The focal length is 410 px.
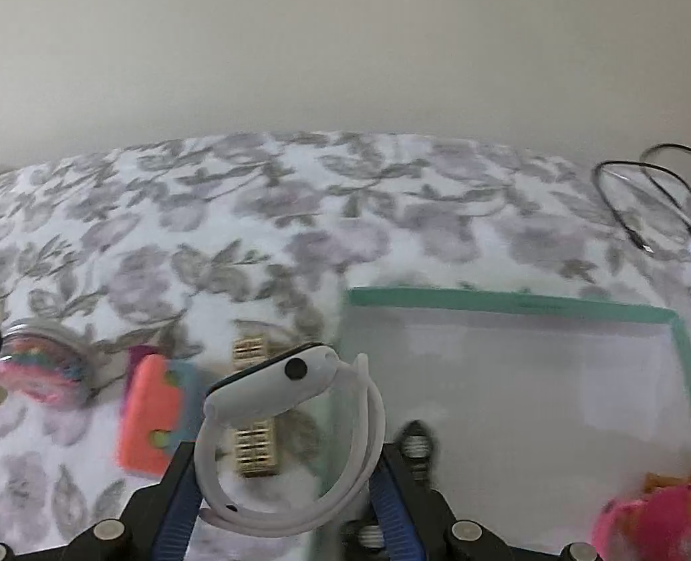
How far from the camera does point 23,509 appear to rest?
0.572ft

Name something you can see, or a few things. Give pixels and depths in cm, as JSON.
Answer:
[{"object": "tray", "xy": [516, 301], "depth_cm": 23.2}, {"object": "white watch", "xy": [286, 448], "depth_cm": 20.8}]

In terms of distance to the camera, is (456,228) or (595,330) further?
(456,228)

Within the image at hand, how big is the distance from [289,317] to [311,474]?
103 mm

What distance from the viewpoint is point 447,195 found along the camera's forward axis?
1.099ft

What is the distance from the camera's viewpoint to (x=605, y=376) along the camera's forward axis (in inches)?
8.70

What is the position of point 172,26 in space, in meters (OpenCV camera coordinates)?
(-0.172, -0.288, 0.358)

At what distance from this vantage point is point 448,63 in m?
0.368

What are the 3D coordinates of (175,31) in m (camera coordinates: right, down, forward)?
(-0.169, -0.283, 0.363)

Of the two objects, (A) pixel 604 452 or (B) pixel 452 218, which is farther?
(B) pixel 452 218

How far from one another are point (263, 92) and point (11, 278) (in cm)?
33.3

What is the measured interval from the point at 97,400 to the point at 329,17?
39.3 cm

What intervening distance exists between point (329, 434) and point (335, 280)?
10.8 cm

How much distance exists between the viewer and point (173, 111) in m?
0.437

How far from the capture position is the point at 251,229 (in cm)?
32.0

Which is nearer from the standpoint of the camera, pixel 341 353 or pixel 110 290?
pixel 341 353

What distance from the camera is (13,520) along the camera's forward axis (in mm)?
168

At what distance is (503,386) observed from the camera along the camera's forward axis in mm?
222
